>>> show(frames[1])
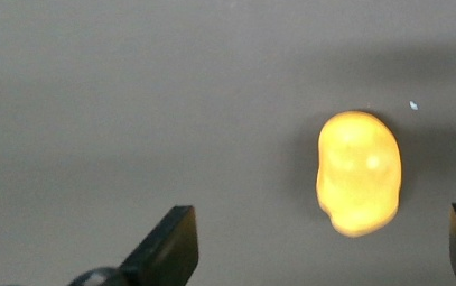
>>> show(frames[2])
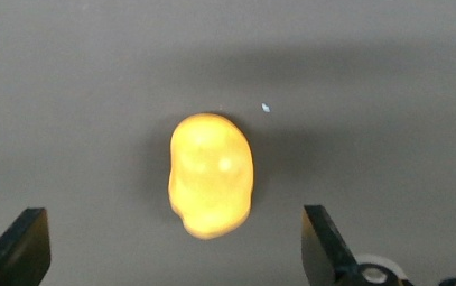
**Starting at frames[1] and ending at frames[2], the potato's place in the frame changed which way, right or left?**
left

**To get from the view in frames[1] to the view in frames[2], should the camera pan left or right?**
right

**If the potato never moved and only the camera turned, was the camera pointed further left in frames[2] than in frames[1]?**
no

